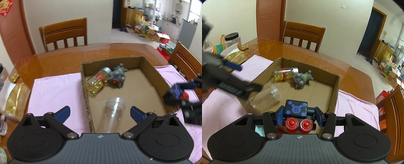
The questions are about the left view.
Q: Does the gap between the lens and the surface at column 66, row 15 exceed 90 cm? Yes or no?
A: Yes.
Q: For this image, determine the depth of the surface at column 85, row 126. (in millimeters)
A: It's about 239 mm away.
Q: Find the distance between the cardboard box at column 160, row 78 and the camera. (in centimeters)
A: Its depth is about 28.0 cm.
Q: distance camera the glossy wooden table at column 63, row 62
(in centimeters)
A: It's roughly 43.1 cm from the lens.
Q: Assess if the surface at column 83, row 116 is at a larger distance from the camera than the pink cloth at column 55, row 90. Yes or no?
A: No.
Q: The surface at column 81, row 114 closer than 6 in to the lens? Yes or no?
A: No.
